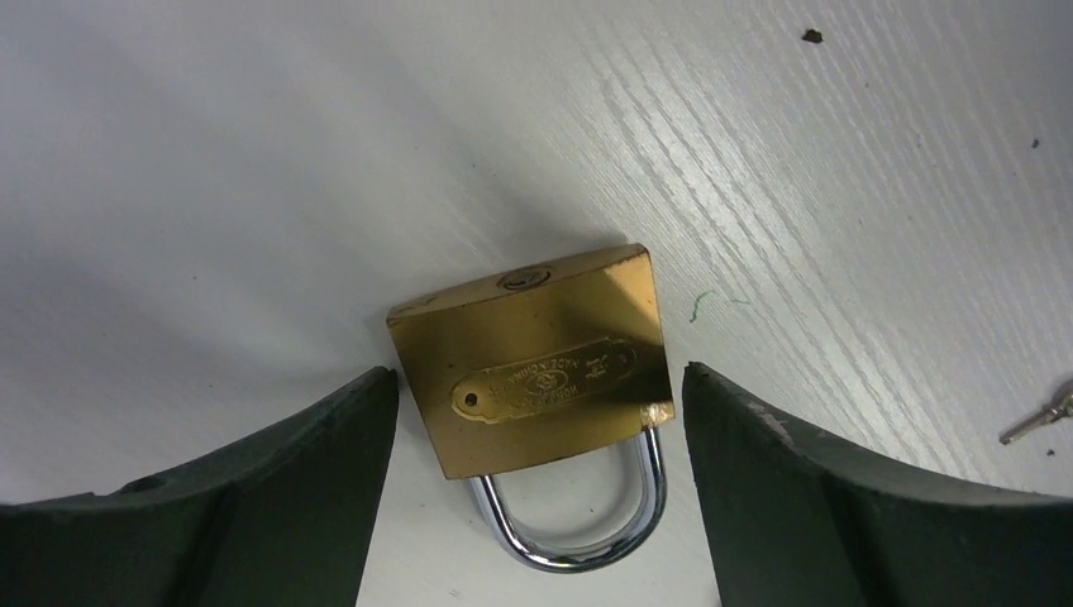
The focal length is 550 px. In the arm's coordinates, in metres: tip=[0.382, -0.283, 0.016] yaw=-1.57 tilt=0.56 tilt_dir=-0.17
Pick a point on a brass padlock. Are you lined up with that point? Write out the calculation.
Brass padlock: at (538, 362)
Where the gripper would land: (537, 373)
Gap right in the image ≈ -0.001 m
Gap up in the image ≈ 0.008 m
Image right, in the arm's axes = (cos(yaw), sin(yaw)) = (cos(-1.57), sin(-1.57)) = (0.001, -1.000)
Image up, in the arm's axes = (-sin(yaw), cos(yaw)) = (1.000, 0.001)
Move = gap right * image right + gap up * image up = -0.001 * (0.001, -1.000) + 0.008 * (1.000, 0.001) = (0.008, 0.001) m
Goal = tip + move = (0.382, -0.283) + (0.008, 0.001) = (0.390, -0.282) m
Length of the move = sqrt(0.008^2 + 0.001^2) = 0.008 m
Lined up (within 0.02 m)? 0.008 < 0.02, so yes
